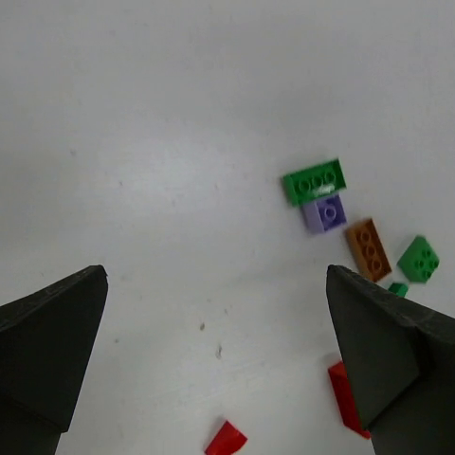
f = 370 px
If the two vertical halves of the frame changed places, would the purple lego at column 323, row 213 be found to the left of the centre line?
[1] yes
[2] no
1
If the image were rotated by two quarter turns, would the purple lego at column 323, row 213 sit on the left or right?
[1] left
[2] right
1
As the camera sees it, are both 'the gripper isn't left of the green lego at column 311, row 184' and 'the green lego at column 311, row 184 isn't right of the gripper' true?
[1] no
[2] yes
1
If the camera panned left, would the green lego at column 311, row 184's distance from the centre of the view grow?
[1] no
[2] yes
2
